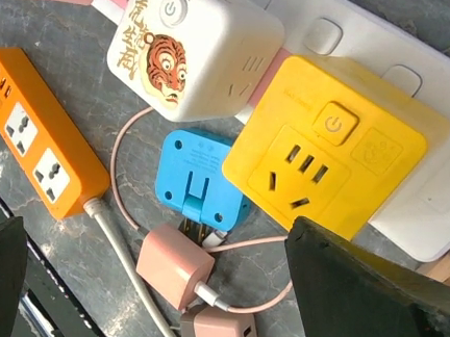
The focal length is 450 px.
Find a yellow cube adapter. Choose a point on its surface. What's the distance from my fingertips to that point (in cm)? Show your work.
Where the fingertips would meet: pixel (156, 226), depth ≈ 15.0 cm
Yellow cube adapter: pixel (340, 134), depth ≈ 15.9 cm
Ahead = object depth - fingertip depth = 15.9 - 15.0 = 0.9 cm
Right of the fingertips ≈ 6.5 cm
Down from the fingertips ≈ -3.1 cm
Distance = sqrt(ahead^2 + right^2 + down^2) = sqrt(0.9^2 + 6.5^2 + (-3.1)^2) = 7.3 cm
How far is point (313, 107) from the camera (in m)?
0.164
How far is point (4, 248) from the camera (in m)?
0.126
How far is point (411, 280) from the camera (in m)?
0.092
